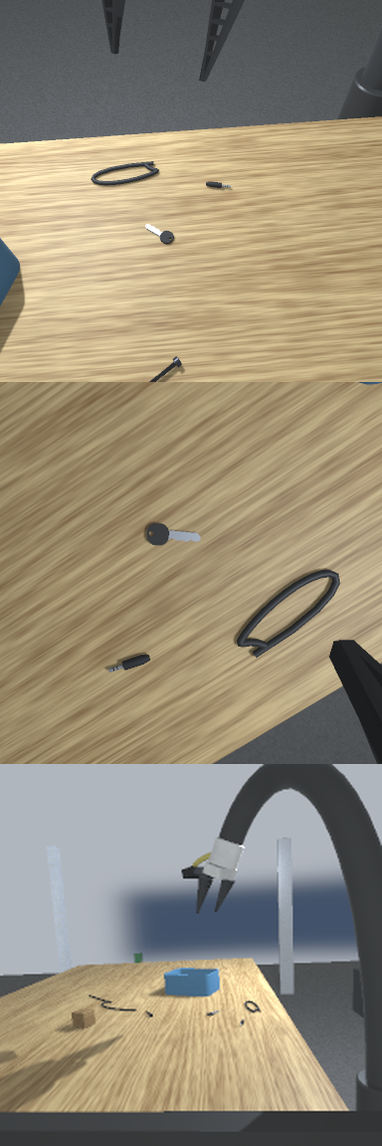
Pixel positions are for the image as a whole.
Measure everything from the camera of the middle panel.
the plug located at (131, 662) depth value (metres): 0.385
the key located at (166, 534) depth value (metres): 0.375
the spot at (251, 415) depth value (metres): 0.370
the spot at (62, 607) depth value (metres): 0.380
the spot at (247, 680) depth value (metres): 0.405
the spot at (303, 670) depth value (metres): 0.409
